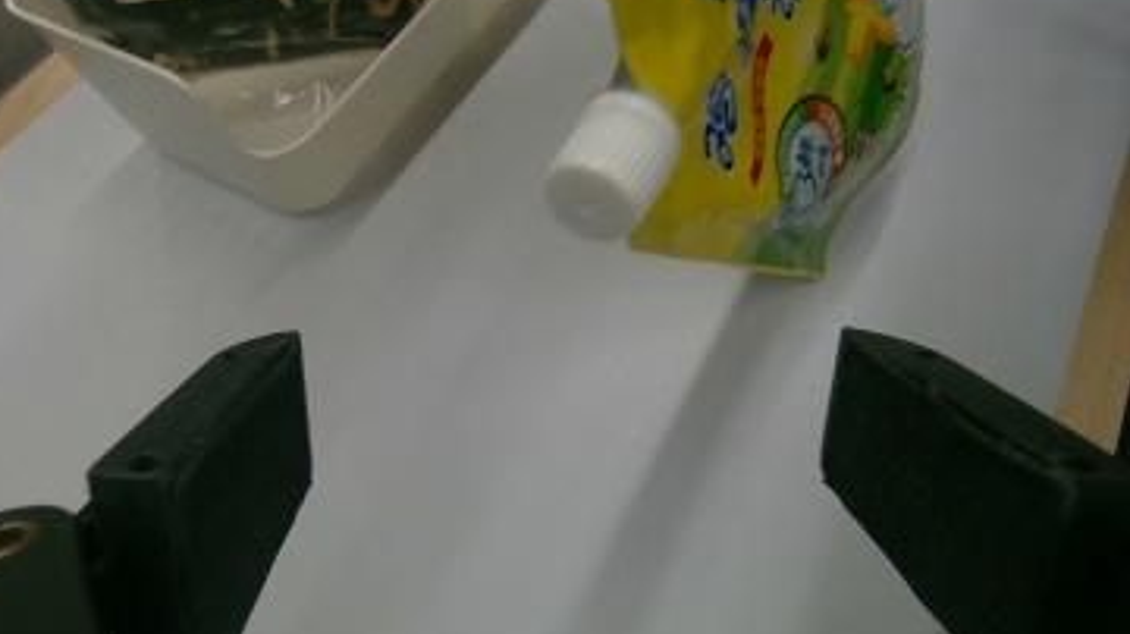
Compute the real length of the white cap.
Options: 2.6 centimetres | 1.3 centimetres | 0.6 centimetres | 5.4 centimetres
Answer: 2.6 centimetres
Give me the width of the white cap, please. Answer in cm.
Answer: 1.8 centimetres
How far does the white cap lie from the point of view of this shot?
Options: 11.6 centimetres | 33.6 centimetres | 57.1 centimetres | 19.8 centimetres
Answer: 11.6 centimetres
